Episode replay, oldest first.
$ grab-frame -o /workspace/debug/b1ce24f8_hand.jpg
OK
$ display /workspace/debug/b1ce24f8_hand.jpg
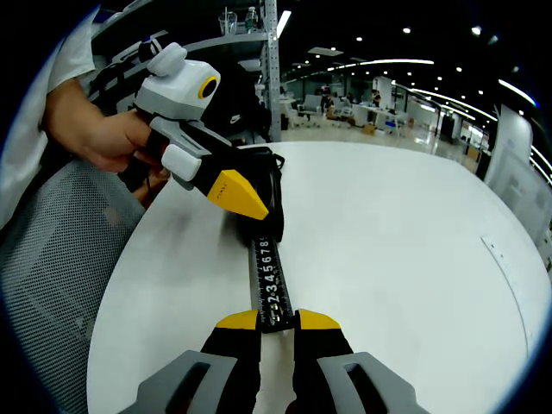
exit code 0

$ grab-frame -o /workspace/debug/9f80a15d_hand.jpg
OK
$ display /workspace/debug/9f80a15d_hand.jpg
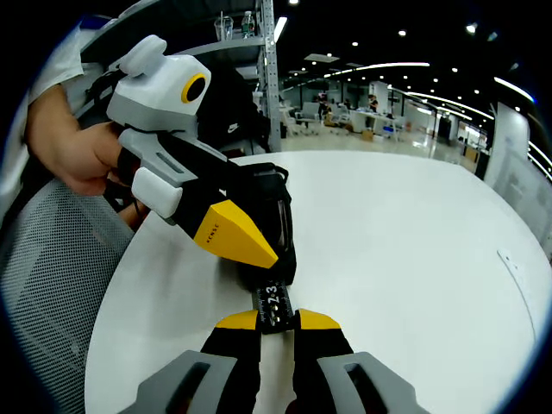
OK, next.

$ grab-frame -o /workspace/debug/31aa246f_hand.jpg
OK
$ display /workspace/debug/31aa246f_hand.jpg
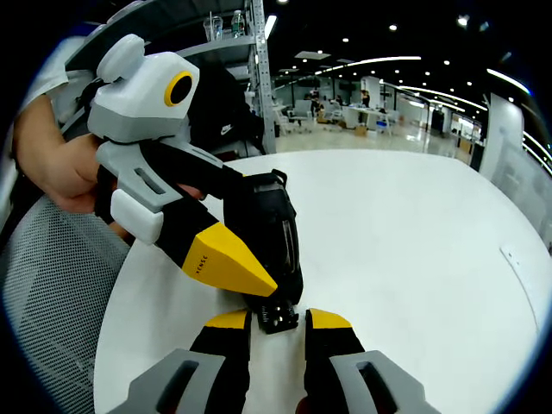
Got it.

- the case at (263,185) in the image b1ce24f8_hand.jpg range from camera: 17.8 centimeters
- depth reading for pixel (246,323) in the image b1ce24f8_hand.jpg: 8.5 centimeters
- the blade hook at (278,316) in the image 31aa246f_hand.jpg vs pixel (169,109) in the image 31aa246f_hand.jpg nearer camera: Pixel (169,109) in the image 31aa246f_hand.jpg
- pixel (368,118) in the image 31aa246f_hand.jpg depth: 362.1 centimeters
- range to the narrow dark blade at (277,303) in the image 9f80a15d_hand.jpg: 11.5 centimeters
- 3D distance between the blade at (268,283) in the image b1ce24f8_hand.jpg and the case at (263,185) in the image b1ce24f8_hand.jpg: 9.5 centimeters
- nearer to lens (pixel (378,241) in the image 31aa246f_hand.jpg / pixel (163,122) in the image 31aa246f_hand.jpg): Pixel (163,122) in the image 31aa246f_hand.jpg
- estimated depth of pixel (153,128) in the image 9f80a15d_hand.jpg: 9.5 centimeters
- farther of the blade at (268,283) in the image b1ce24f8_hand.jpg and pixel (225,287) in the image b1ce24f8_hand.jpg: Pixel (225,287) in the image b1ce24f8_hand.jpg
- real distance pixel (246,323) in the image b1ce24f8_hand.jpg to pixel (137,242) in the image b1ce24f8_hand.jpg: 21.9 centimeters
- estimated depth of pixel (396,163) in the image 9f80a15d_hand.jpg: 41.5 centimeters
